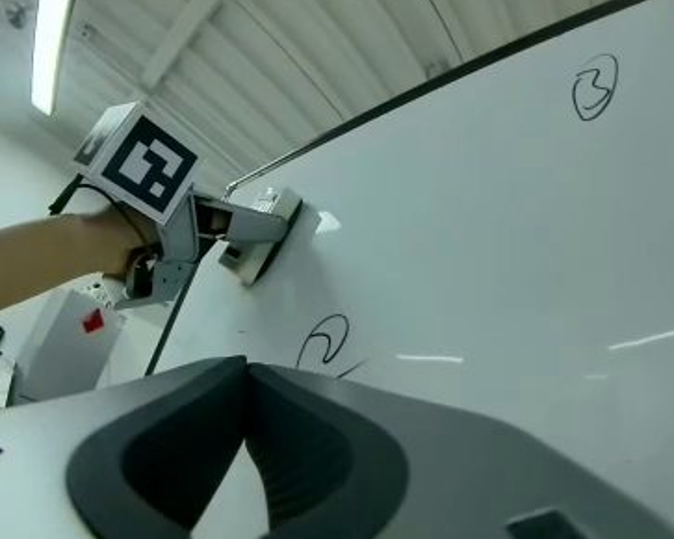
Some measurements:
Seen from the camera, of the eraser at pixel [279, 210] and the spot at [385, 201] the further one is the eraser at pixel [279, 210].
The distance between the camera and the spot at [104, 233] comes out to 157mm.
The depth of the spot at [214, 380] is 93mm.
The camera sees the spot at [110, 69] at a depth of 1154mm.
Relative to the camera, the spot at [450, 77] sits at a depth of 256mm.
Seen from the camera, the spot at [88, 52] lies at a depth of 1010mm.
